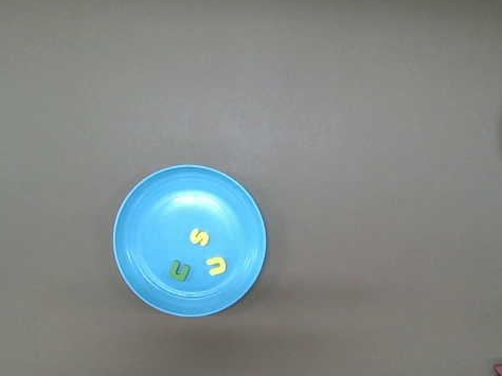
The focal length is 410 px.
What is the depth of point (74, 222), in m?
0.551
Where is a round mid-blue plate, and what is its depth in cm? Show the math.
Location: (189, 232)
Opposite edges: (113, 240), (265, 240)
Span in pixels = 265 − 113 = 152 px
True span ≈ 19.6 cm
Distance = focal length × true span ÷ span in pixels = 410 × 19.6 ÷ 152 = 52.9 cm
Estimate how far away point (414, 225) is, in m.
0.557
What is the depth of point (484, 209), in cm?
55.6
